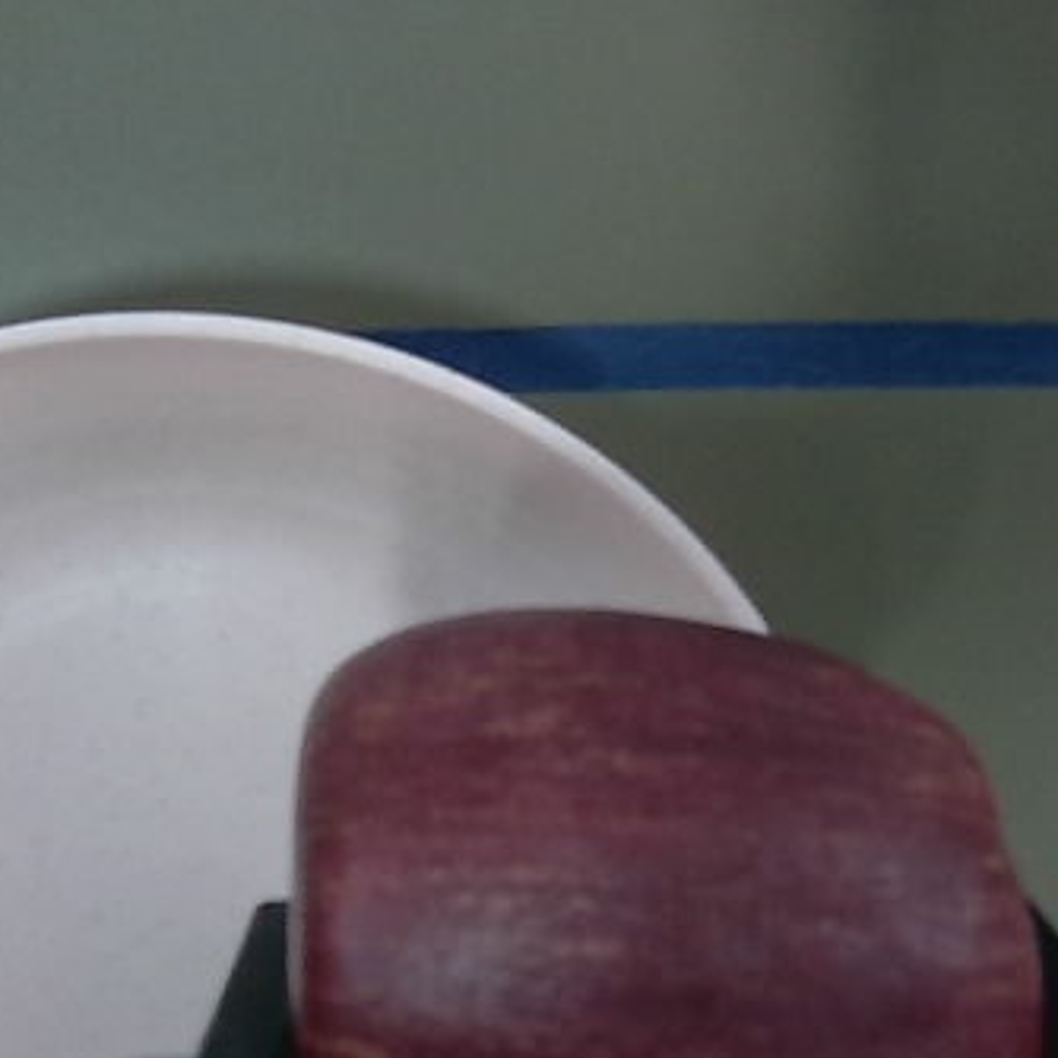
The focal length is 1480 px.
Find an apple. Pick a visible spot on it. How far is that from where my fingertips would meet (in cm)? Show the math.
Where the fingertips would meet: pixel (642, 974), depth: about 15.9 cm
Apple: pixel (669, 1002), depth: about 11.8 cm
Forward = object depth - fingertip depth = 11.8 - 15.9 = -4.1 cm
Right of the fingertips: about -0.1 cm
Down from the fingertips: about -0.8 cm
Distance = sqrt(forward^2 + right^2 + down^2) = sqrt((-4.1)^2 + (-0.1)^2 + (-0.8)^2) = 4.2 cm
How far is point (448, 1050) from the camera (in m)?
0.12
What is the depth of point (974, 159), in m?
0.22
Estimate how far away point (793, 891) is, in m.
0.12
